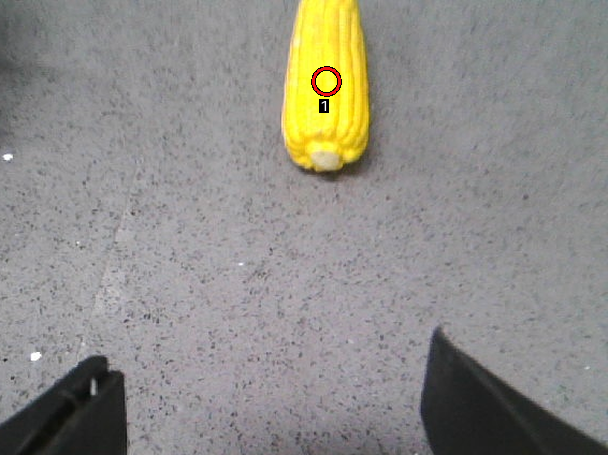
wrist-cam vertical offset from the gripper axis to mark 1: Up 0.052 meters.
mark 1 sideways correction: Right 0.033 meters.
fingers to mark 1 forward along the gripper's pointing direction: 0.226 meters.
